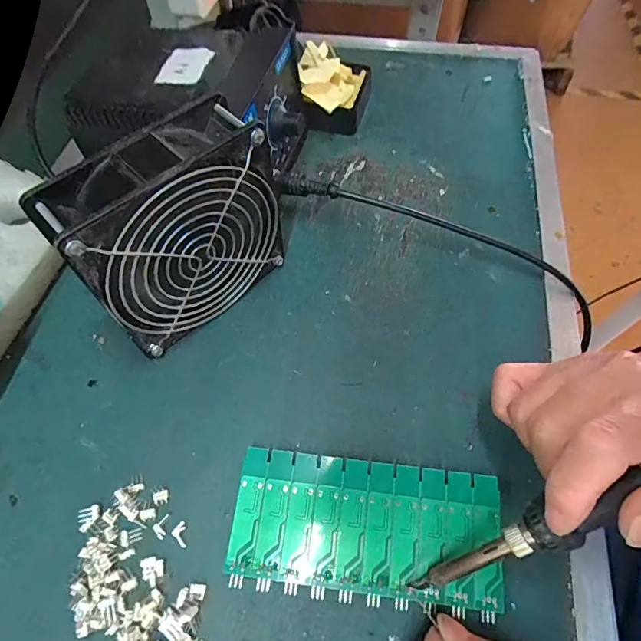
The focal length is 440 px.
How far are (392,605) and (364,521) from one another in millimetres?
40

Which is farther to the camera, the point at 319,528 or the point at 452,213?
the point at 452,213

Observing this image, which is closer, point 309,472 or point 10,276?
point 309,472

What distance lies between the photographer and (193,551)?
0.232 metres

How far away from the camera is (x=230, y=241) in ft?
0.863

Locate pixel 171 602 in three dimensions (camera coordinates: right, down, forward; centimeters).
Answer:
(-7.5, 14.1, 21.8)

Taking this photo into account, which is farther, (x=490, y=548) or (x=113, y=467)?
(x=113, y=467)

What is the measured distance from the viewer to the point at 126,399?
0.276m

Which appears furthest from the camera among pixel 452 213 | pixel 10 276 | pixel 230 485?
pixel 452 213

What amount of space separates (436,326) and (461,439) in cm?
7.8

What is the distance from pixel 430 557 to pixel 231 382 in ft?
0.492

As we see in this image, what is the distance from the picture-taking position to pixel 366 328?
301 mm

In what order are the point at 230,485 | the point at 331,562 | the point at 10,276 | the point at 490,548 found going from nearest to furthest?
1. the point at 490,548
2. the point at 331,562
3. the point at 230,485
4. the point at 10,276

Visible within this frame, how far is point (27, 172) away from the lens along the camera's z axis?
320 mm

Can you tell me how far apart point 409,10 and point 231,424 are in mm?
623

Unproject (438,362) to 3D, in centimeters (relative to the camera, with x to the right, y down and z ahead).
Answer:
(7.8, 2.8, 28.8)

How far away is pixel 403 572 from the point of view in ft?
0.723

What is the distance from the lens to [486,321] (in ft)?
0.990

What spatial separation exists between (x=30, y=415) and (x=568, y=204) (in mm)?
1557

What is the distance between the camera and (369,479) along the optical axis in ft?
0.784

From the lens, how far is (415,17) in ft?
2.016

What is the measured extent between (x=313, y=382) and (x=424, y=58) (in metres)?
0.372

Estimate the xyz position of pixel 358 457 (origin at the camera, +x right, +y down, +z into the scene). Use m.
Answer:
(0.022, 0.081, 0.258)
